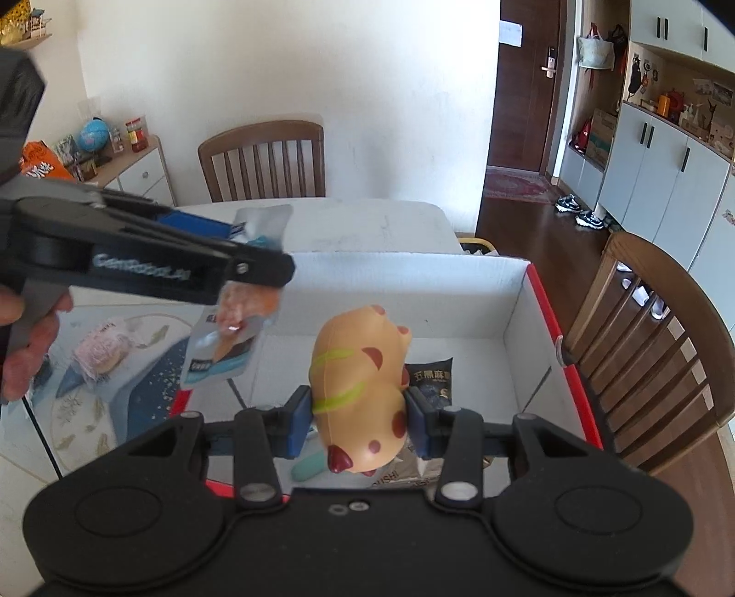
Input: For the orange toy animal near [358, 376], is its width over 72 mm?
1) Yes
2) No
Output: 2
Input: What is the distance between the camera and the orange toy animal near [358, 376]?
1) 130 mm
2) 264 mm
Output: 1
